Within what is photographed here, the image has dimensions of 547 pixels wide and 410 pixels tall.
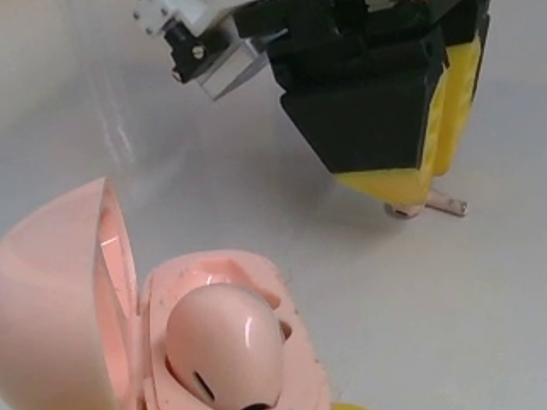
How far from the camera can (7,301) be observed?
0.214 ft

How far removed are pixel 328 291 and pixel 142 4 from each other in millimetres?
145

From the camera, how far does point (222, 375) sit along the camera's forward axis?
6.9cm

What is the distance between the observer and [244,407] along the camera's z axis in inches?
2.70

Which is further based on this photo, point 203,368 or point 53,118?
point 53,118

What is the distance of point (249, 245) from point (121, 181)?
3.90 inches

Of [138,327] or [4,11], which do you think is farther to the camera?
[4,11]

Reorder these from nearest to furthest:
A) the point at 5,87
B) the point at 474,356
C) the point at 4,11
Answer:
the point at 474,356
the point at 5,87
the point at 4,11

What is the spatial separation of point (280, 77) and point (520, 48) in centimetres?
23.7

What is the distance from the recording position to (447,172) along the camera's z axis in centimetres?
32.7

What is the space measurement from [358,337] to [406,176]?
62 mm

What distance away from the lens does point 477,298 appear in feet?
0.84

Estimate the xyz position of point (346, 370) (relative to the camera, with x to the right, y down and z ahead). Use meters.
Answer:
(0.025, 0.057, 0.235)

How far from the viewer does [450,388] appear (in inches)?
8.79

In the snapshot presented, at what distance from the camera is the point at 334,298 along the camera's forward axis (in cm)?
26.5

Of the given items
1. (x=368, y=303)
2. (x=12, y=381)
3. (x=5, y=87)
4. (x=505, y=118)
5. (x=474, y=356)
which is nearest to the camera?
(x=12, y=381)

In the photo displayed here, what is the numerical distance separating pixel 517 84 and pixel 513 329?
0.20m

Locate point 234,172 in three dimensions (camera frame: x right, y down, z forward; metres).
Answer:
(-0.021, -0.017, 0.352)

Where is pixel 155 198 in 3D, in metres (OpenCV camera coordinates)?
(-0.060, -0.004, 0.341)

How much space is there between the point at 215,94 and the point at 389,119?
0.318ft

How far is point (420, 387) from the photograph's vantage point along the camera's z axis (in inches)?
8.87

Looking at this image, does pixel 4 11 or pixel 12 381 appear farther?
pixel 4 11

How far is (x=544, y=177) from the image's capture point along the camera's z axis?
313mm
